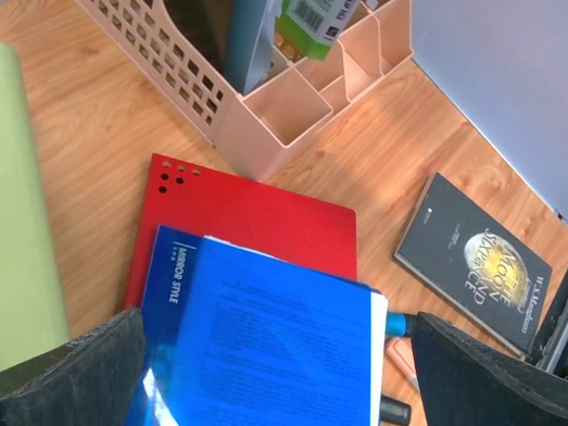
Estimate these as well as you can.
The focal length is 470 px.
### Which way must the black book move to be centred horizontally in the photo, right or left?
left

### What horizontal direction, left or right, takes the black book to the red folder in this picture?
left

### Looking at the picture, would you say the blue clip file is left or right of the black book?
left

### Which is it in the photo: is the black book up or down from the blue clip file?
up

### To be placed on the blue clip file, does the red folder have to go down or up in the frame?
down

